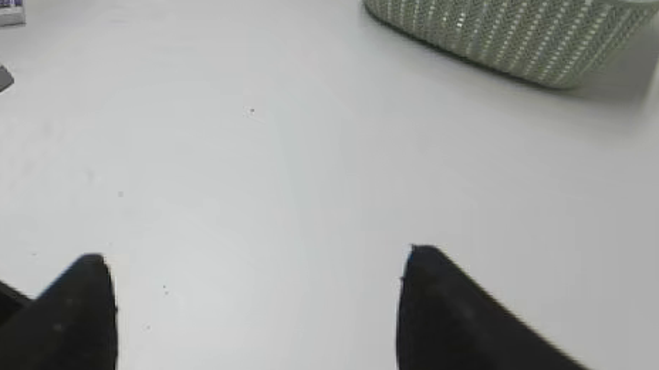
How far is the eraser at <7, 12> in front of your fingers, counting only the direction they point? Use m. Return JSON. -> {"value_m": 0.383}
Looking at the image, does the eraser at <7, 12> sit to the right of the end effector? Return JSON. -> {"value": false}
